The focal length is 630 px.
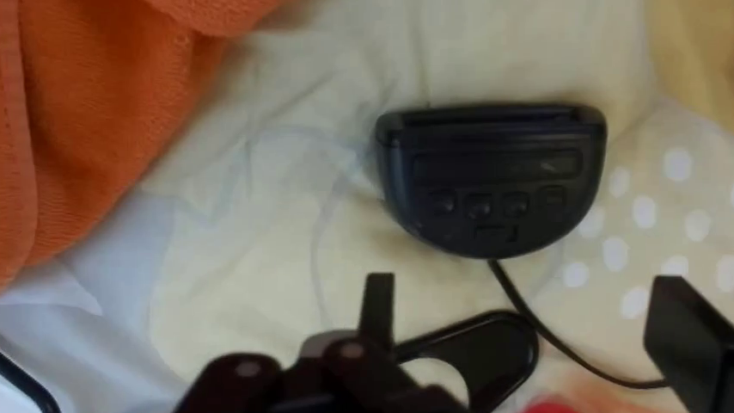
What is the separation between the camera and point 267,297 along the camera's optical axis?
0.301 meters

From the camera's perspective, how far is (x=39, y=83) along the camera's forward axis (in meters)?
0.247

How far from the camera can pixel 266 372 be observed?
0.112 metres

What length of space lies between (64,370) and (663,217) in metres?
0.293

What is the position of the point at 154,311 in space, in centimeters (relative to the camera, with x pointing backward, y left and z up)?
(-30.1, 10.0, -5.0)

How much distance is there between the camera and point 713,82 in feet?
0.917

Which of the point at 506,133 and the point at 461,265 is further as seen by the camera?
the point at 461,265

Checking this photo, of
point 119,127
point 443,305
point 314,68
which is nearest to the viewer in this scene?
point 119,127

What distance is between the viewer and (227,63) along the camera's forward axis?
0.277 m

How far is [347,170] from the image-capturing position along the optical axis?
0.291 metres

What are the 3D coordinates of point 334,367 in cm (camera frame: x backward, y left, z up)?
(-11.5, 0.6, -3.0)

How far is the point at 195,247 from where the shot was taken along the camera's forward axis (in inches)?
11.63

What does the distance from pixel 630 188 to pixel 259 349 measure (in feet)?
0.636

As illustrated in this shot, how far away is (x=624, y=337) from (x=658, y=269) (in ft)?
0.125

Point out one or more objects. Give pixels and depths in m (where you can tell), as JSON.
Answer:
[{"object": "clock", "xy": [494, 180], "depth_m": 0.263}, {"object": "hanger", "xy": [503, 354]}]

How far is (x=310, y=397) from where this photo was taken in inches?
4.44

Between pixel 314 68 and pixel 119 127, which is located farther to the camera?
pixel 314 68

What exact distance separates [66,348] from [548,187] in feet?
0.764
